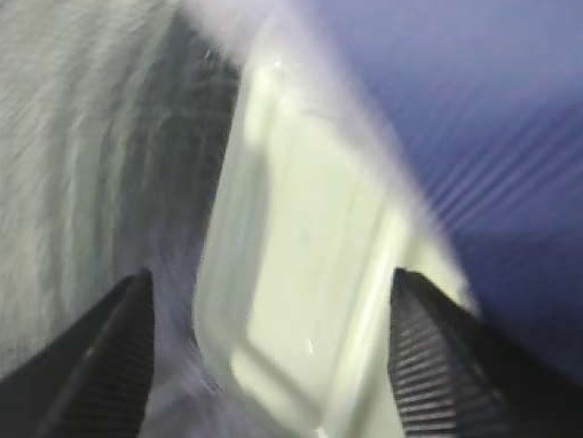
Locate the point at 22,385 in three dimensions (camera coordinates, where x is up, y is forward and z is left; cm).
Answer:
(-2.2, 7.7, 3.6)

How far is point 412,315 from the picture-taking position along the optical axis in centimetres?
10.3

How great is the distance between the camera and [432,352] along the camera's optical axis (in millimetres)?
94

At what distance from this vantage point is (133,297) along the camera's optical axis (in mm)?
102

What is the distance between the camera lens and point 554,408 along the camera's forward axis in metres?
0.07

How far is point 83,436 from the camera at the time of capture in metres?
0.08

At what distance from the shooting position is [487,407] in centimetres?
7.4

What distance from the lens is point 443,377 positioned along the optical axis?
89 millimetres

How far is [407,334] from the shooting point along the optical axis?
10.6 centimetres

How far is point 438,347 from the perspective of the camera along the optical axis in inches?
3.60

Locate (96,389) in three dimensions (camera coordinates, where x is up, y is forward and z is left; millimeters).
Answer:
(-25, 83, 28)
